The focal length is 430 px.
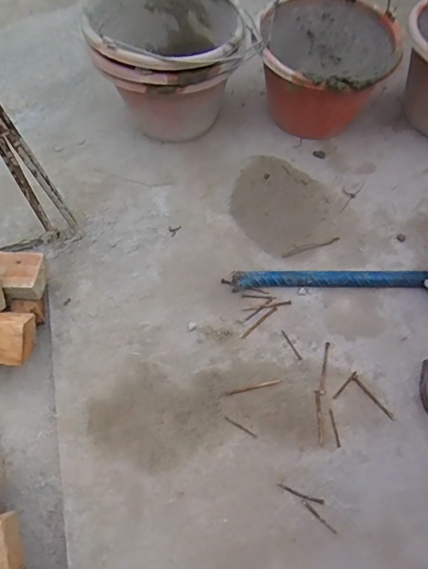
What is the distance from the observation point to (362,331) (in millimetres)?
626

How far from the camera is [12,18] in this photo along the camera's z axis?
3.346 feet

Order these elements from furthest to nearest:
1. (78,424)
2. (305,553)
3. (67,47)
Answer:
(67,47)
(78,424)
(305,553)

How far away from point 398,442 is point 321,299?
8.35 inches

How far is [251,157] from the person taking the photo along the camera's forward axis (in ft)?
2.544

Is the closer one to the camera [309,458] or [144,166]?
[309,458]

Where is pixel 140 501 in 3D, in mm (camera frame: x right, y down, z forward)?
(-89, 261, 533)

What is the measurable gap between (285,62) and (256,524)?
647 mm

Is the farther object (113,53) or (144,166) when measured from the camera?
(144,166)

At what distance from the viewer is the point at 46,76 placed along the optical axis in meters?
0.906

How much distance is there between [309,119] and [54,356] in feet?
1.873

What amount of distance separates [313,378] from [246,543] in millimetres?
213

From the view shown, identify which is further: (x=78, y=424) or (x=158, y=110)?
(x=158, y=110)

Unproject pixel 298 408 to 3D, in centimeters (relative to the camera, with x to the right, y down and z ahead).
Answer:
(11.1, 16.4, 57.8)

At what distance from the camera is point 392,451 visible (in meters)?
0.554

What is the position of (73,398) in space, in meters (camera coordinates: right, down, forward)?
(-0.190, 0.154, 0.588)

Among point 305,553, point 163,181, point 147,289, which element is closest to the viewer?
point 305,553

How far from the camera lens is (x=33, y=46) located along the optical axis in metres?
0.961

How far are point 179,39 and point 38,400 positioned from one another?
669 mm

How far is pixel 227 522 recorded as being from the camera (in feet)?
1.717

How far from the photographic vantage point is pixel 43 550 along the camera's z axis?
20.76 inches

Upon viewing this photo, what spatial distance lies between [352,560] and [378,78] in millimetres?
652

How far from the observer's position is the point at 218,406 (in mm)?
581
